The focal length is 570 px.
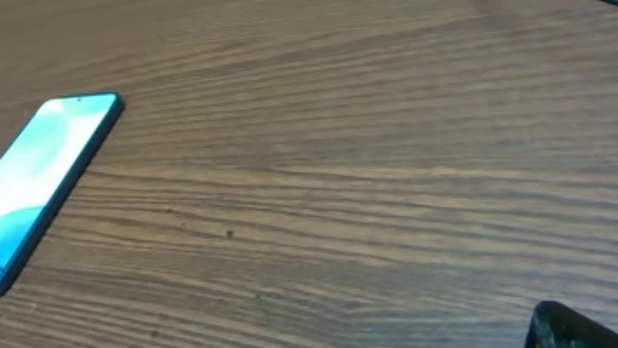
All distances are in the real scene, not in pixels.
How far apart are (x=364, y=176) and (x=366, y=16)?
142 millimetres

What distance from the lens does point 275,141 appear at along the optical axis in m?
0.316

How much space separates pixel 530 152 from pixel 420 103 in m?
0.063

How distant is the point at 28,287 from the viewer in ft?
0.956

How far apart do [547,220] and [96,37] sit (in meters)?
0.393

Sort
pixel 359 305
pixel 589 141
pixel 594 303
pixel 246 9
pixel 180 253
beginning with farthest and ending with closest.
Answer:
1. pixel 246 9
2. pixel 180 253
3. pixel 589 141
4. pixel 359 305
5. pixel 594 303

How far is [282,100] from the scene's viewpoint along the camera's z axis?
0.340 meters

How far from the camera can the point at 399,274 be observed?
0.792 ft

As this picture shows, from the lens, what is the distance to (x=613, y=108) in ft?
0.881

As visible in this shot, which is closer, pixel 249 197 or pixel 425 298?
pixel 425 298

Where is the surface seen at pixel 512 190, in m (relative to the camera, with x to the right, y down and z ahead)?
(0.087, 0.006, 0.253)

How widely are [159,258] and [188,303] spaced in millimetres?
35

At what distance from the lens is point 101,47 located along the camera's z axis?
0.458 m

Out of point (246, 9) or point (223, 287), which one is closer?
point (223, 287)

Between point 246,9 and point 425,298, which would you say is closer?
point 425,298

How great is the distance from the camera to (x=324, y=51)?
0.363 m

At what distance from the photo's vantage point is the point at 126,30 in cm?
46.5

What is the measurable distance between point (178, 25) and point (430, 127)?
24.7 cm

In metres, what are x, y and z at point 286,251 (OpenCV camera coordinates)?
(-0.011, 0.035, 0.264)

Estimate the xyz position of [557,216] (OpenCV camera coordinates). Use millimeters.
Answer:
(99, 16, 239)

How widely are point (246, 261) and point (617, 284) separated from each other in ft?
0.483

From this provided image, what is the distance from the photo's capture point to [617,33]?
0.300m

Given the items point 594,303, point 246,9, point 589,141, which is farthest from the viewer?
point 246,9
